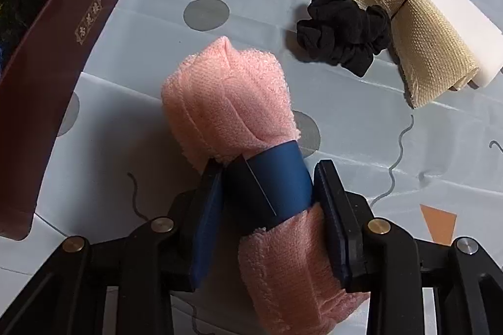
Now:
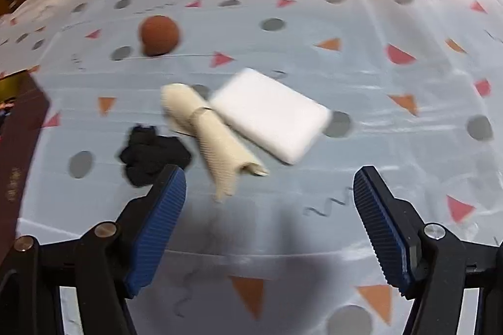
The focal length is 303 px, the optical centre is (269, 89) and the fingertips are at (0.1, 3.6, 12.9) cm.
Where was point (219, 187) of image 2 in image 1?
[431, 87]
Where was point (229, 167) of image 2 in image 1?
[462, 64]
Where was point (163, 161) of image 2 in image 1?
[373, 31]
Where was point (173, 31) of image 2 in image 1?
out of view
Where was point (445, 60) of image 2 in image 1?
out of view
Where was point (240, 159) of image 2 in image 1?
[472, 62]
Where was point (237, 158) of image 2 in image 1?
[469, 59]
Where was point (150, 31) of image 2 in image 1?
out of view
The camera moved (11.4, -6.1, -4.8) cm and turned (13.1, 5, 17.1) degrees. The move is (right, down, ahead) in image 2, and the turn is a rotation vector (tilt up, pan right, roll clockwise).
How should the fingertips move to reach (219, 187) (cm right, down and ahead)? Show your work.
In image 1: (431, 87)
Lens distortion: too large to triangulate
Depth by eye ~ 21.0 cm
Right of the camera ~ -3.6 cm
Down from the camera ~ 7.1 cm
Offset = (right, down, depth) - fingertips = (-3.6, 7.1, 21.0) - (0.1, 3.6, 12.9) = (-3.7, 3.5, 8.1) cm
Would the fingertips close on that exact spot? no
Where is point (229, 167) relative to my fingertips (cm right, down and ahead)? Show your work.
In image 1: (462, 64)
Lens distortion: too large to triangulate
Depth by eye ~ 19.6 cm
Right of the camera ~ -2.6 cm
Down from the camera ~ 5.3 cm
Offset = (right, down, depth) - fingertips = (-2.6, 5.3, 19.6) - (0.1, 3.6, 12.9) = (-2.7, 1.7, 6.7) cm
Would the fingertips close on that exact spot? no
